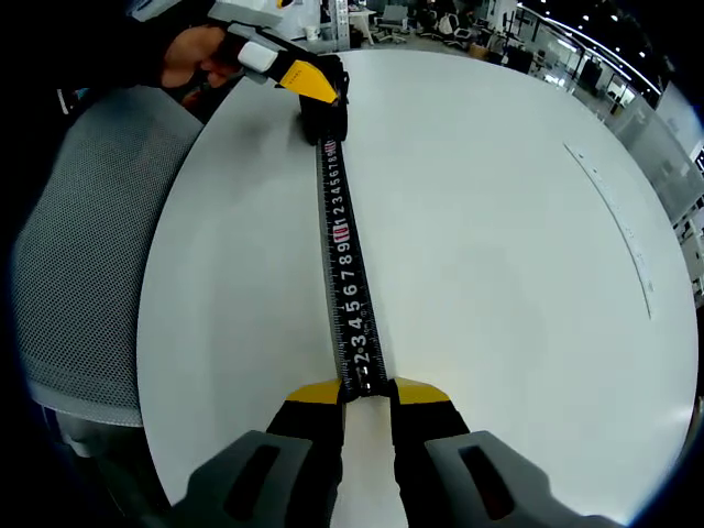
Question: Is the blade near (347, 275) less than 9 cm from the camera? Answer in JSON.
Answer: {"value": false}

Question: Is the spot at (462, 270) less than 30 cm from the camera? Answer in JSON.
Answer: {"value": true}

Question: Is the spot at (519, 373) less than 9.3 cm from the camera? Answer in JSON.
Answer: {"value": false}

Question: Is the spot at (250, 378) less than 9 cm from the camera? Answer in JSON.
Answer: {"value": false}

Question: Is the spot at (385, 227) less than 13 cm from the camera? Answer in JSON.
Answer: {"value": false}

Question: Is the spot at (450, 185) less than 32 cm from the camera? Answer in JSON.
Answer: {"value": true}

